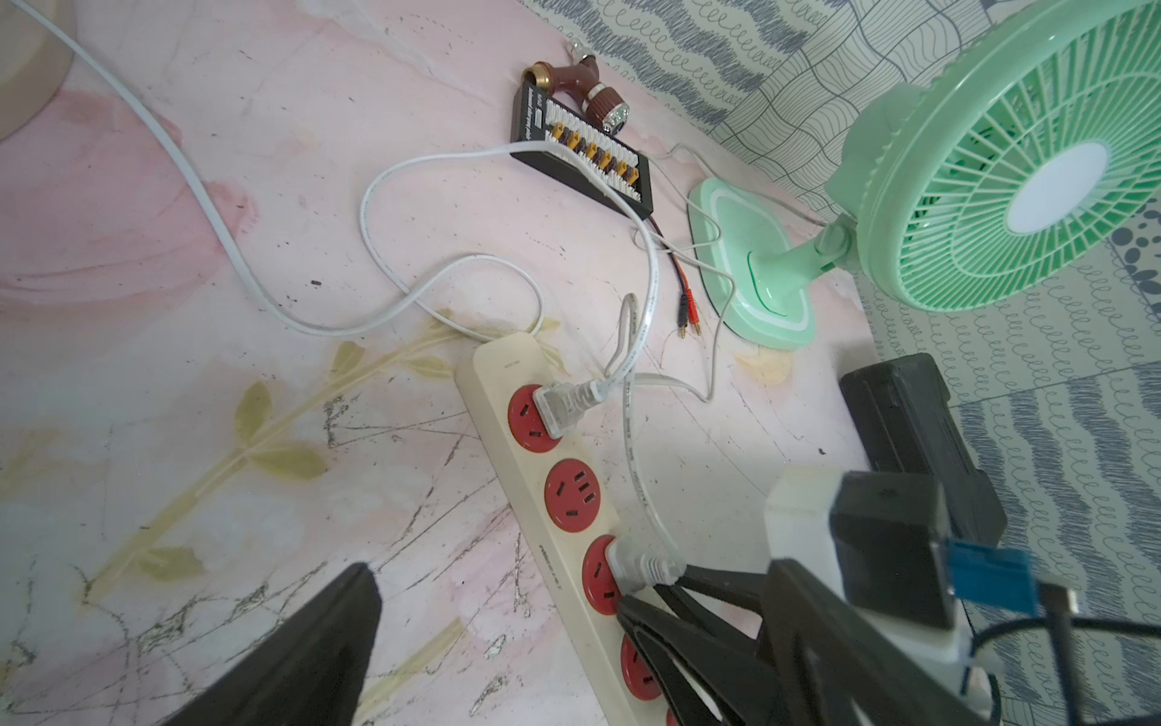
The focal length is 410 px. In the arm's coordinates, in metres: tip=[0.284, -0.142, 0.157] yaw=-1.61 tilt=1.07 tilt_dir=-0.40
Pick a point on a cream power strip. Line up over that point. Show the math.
Cream power strip: at (496, 370)
Where the gripper would land: (419, 585)
Error right in the picture ≈ 0.016 m
Error up in the picture ≈ 0.100 m
Picture right, in the arm's axes = (cos(yaw), sin(yaw)) = (cos(-1.61), sin(-1.61)) = (-0.039, -0.999)
Picture up, in the arm's axes = (-sin(yaw), cos(yaw)) = (0.999, -0.039)
Move = error right * picture right + error up * picture up = 0.016 * (-0.039, -0.999) + 0.100 * (0.999, -0.039) = (0.099, -0.020) m
Goal = tip + move = (0.284, -0.142) + (0.099, -0.020) = (0.383, -0.162) m
Distance to move = sqrt(0.099^2 + (-0.020)^2) = 0.101 m
Lined up before the move (within 0.02 m)? 0.101 >= 0.02, so no
